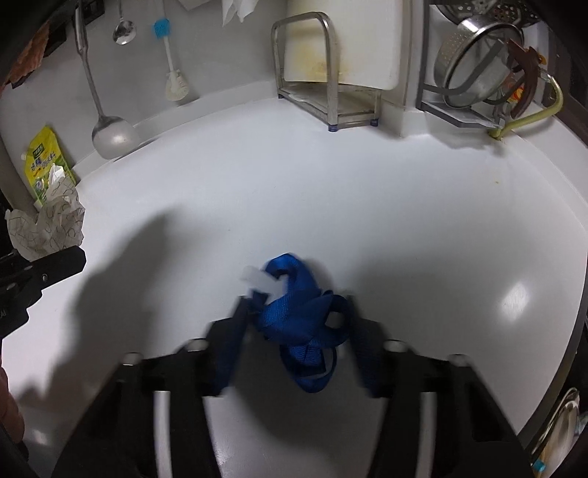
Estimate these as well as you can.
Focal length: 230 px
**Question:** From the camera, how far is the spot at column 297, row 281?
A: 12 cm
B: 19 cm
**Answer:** A

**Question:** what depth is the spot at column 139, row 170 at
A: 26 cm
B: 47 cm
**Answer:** A

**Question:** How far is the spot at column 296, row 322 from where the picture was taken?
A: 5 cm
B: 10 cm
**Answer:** B

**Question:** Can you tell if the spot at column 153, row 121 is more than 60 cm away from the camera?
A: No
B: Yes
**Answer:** A

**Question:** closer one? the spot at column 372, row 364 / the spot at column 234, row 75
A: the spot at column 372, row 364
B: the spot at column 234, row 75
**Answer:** A

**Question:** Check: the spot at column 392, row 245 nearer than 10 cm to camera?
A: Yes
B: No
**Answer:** B

